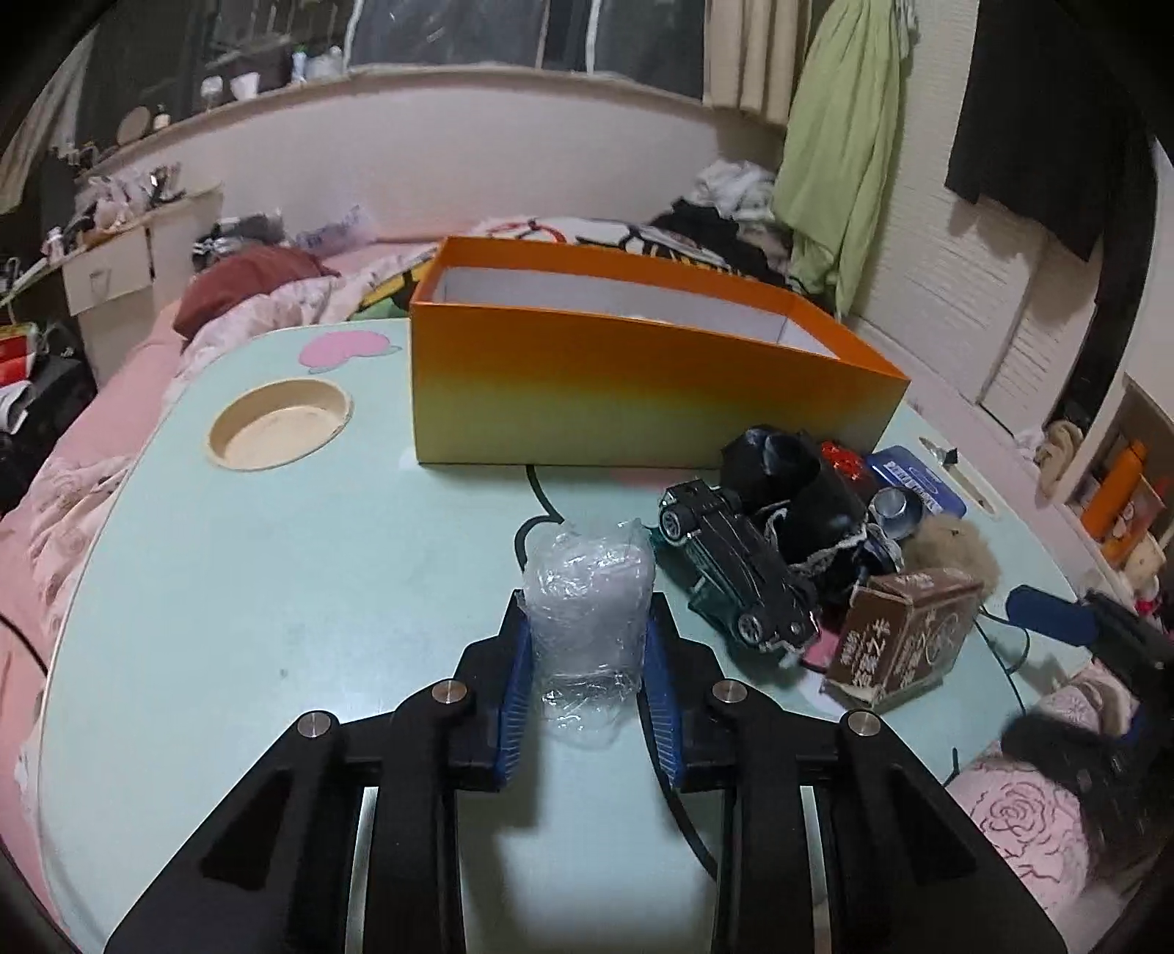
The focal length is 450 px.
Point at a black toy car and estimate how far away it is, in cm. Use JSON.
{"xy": [752, 597], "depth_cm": 12.2}
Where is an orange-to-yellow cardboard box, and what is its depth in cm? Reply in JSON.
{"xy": [544, 352], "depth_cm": 14.1}
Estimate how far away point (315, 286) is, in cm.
65.7
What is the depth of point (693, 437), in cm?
18.0
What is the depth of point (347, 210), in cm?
103.0
